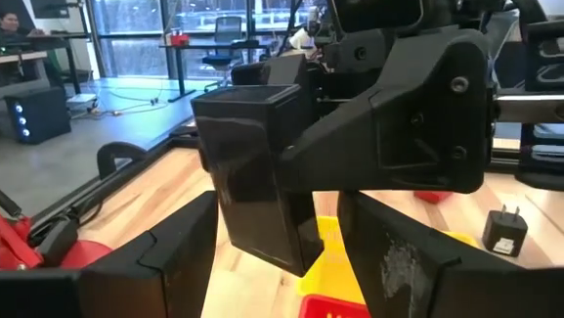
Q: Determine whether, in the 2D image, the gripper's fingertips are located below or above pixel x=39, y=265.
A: Above.
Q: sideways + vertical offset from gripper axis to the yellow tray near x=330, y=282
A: Right: 6.8cm, down: 18.5cm.
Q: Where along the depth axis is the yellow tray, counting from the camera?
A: Approx. 32.0cm.
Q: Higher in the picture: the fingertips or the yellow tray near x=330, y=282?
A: The fingertips.
